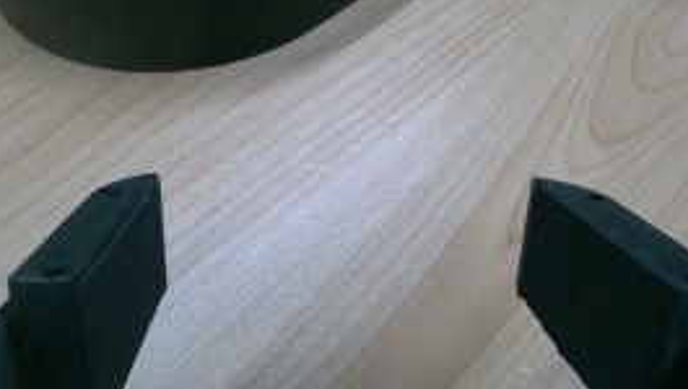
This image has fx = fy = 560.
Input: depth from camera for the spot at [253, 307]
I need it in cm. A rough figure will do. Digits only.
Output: 14
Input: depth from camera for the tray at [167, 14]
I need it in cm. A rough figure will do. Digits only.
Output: 16
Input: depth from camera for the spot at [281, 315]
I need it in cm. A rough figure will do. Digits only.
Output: 14
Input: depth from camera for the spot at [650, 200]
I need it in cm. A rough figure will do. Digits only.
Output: 16
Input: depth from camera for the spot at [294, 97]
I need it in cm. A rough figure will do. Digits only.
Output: 17
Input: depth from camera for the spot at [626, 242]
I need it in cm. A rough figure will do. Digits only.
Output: 8
